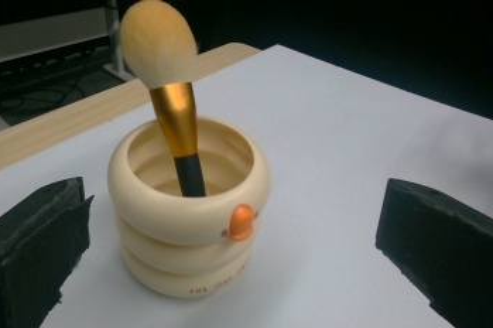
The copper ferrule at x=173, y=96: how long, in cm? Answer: ~4.5 cm
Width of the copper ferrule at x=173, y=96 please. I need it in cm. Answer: ~2.4 cm
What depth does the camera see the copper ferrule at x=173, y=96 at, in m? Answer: ~0.188 m
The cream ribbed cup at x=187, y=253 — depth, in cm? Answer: ~18.0 cm
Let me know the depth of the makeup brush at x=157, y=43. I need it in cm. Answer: ~17.6 cm
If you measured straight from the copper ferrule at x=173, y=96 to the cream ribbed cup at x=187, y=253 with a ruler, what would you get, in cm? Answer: ~9.4 cm
